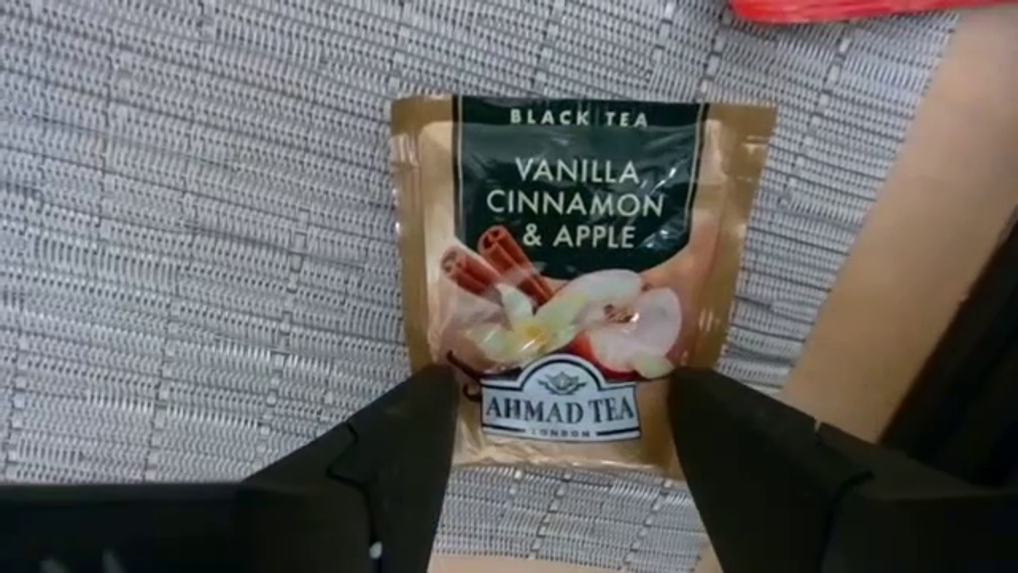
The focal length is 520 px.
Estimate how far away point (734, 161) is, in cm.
8.6
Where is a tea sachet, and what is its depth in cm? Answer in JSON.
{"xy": [576, 271], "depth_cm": 8.8}
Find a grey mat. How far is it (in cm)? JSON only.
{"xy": [193, 239], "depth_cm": 7.8}
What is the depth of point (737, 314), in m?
0.097
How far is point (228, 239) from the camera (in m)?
0.078
